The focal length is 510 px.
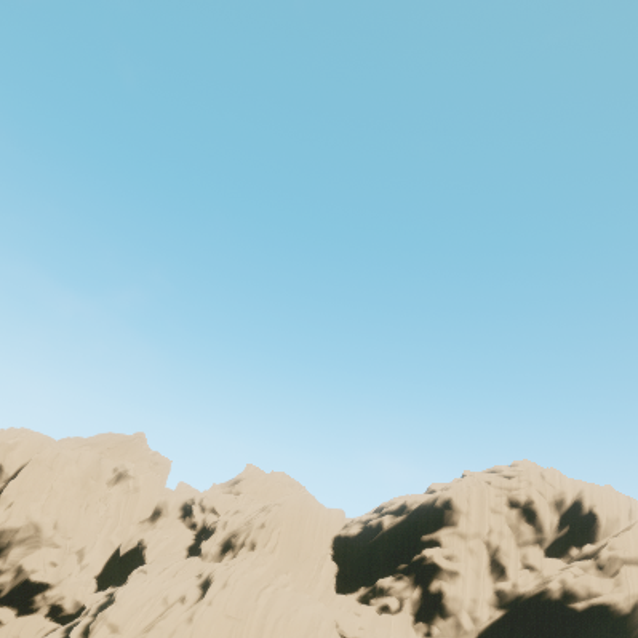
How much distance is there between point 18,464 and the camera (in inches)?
1901

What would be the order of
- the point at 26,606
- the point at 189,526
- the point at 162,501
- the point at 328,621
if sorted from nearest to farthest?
1. the point at 328,621
2. the point at 26,606
3. the point at 189,526
4. the point at 162,501

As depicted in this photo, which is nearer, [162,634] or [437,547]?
[162,634]

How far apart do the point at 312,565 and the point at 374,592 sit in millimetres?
6554

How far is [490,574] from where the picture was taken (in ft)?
156

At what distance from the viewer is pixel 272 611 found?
38.5m

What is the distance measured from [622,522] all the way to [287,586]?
111 ft

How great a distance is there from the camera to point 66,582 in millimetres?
50468

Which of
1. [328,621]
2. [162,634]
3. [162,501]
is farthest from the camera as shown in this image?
[162,501]

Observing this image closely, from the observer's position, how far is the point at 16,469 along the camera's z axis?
48.2m

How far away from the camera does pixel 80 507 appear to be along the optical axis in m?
52.0

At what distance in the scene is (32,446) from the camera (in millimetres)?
49694

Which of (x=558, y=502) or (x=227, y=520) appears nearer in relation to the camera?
(x=558, y=502)

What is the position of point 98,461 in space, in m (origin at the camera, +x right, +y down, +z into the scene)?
(-25.26, 16.77, 55.08)

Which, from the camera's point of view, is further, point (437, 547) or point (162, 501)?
point (162, 501)

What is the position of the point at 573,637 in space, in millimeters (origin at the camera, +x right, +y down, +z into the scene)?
(22488, 28854, 44669)

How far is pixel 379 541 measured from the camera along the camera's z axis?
51.5 metres

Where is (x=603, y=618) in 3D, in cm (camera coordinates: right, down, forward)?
(2444, 2636, 4373)

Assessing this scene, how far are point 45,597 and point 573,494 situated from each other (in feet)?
180

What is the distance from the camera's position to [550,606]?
147 ft

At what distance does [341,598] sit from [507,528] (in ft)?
56.9

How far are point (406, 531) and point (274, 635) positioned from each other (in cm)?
1847

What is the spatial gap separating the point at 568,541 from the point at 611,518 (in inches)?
190
